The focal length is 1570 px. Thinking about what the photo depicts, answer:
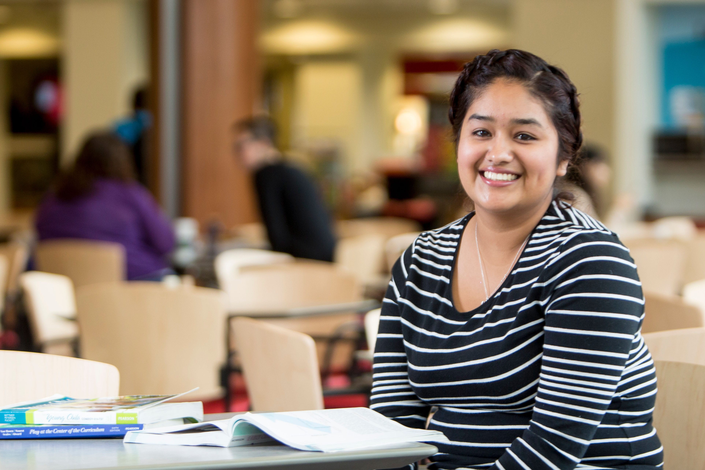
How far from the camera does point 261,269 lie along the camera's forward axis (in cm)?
653

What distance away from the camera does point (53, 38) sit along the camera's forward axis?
22.3 metres

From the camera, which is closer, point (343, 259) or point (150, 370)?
point (150, 370)

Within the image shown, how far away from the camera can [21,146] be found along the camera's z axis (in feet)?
77.0

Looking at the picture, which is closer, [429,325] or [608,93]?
[429,325]

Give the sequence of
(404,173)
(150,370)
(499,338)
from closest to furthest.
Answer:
(499,338) < (150,370) < (404,173)

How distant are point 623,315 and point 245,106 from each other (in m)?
10.5

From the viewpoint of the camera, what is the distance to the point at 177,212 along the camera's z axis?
40.5ft

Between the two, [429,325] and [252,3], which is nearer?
[429,325]

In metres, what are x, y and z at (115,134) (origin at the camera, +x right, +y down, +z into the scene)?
(-1.26, -0.53, 8.36)

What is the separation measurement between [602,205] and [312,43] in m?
12.3

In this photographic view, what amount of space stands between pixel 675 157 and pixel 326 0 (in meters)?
6.38

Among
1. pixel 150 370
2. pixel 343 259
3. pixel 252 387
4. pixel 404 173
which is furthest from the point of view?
pixel 404 173

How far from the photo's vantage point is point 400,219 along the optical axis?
19.4 metres

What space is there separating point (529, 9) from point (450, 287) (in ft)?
45.9

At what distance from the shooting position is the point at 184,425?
7.50 feet

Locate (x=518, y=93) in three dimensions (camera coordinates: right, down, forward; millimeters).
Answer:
(278, -237, 2633)

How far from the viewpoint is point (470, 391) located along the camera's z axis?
258cm

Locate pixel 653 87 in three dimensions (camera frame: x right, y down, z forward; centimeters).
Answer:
(361, -177, 1891)

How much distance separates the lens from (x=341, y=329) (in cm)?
559

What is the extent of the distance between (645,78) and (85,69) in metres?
6.74

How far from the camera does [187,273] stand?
27.7ft

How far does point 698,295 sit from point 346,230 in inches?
385
